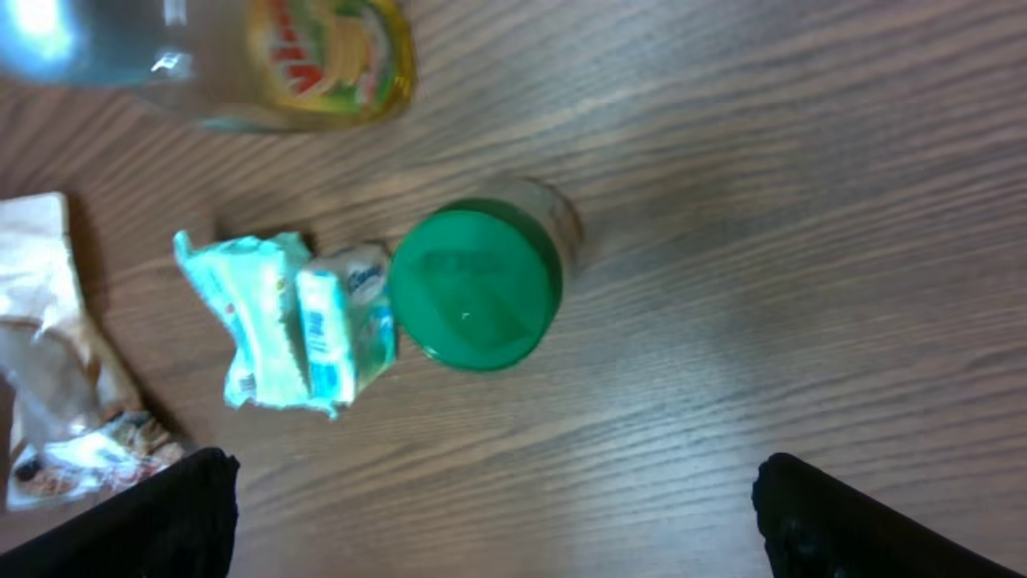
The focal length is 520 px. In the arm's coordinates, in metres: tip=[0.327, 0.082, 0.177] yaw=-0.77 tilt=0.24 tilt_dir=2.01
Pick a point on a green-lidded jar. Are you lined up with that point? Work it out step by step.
Green-lidded jar: at (487, 259)
Going straight down, the gripper lands at: (593, 237)
Offset right in the image ≈ -0.033 m
Offset up in the image ≈ 0.010 m, after correcting for the viewing angle (in raw pixels, the point is below the landing spot)
Image right, in the arm's axes = (cos(yaw), sin(yaw)) = (cos(-0.77), sin(-0.77)) = (0.718, -0.696)
Image up, in the arm's axes = (-sin(yaw), cos(yaw)) = (0.696, 0.718)
Move = offset right · image right + offset up · image up = -0.033 · (0.718, -0.696) + 0.010 · (0.696, 0.718) = (-0.017, 0.030) m
Goal = tip + move = (0.327, 0.082) + (-0.017, 0.030) = (0.310, 0.112) m
Length of the move = √((-0.017)² + 0.030²) = 0.034 m
Lined up (within 0.02 m)? 0.034 ≥ 0.02, so no
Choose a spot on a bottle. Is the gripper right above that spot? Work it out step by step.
Bottle: at (254, 65)
Going straight down, the gripper lands at: (593, 237)
Offset right in the image ≈ -0.098 m
Offset up in the image ≈ 0.075 m
Image right, in the arm's axes = (cos(yaw), sin(yaw)) = (cos(-0.77), sin(-0.77)) = (0.718, -0.696)
Image up, in the arm's axes = (-sin(yaw), cos(yaw)) = (0.696, 0.718)
Move = offset right · image right + offset up · image up = -0.098 · (0.718, -0.696) + 0.075 · (0.696, 0.718) = (-0.018, 0.122) m
Goal = tip + move = (0.327, 0.082) + (-0.018, 0.122) = (0.309, 0.204) m
Length of the move = √((-0.018)² + 0.122²) = 0.123 m
Lined up (within 0.02 m)? 0.123 ≥ 0.02, so no
